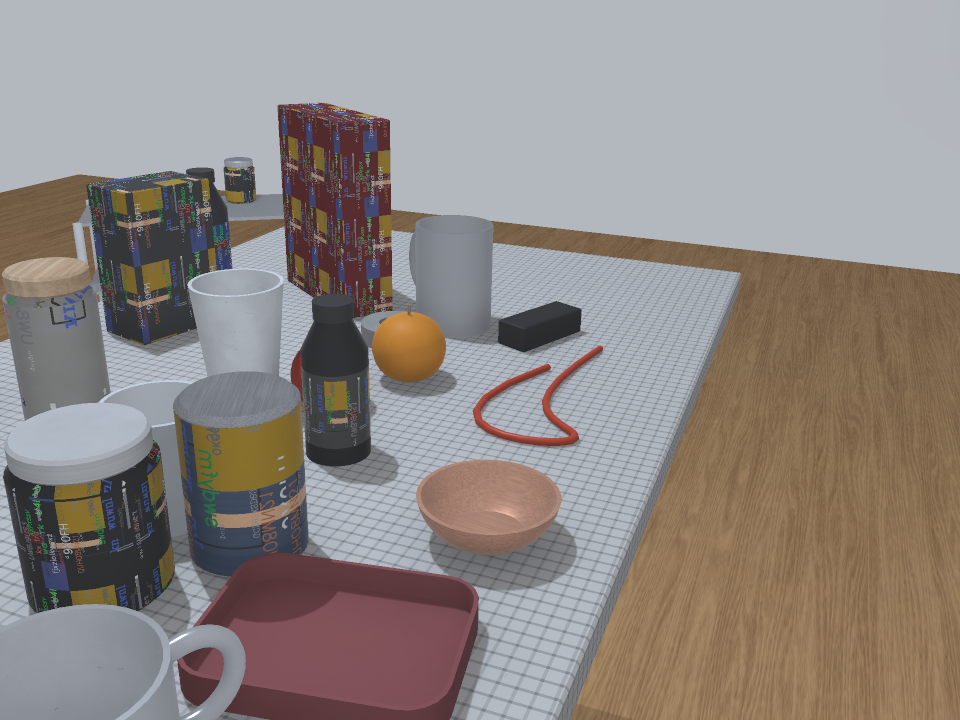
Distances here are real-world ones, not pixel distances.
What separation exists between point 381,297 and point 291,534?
0.48m

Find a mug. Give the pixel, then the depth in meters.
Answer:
(453, 272), 0.920 meters

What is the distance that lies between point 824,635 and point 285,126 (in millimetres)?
1606

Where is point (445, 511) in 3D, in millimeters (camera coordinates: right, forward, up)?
(-23, 619, -102)

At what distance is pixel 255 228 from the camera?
5102 millimetres

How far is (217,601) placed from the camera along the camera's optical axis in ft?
1.67

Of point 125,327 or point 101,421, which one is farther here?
point 125,327

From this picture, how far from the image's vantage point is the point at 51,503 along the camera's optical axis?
0.48 meters

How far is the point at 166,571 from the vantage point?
0.54 m

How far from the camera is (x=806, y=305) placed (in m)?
4.07

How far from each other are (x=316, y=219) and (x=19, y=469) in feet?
1.87

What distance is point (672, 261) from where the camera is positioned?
4674 millimetres

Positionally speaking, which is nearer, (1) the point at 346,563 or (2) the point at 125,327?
(1) the point at 346,563

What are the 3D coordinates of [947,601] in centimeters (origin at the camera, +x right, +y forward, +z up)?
(107.3, 210.5, -55.4)

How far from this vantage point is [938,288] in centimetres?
434.7

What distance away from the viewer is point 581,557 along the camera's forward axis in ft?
1.93

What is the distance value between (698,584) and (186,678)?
1.85m

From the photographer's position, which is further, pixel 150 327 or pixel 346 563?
pixel 150 327
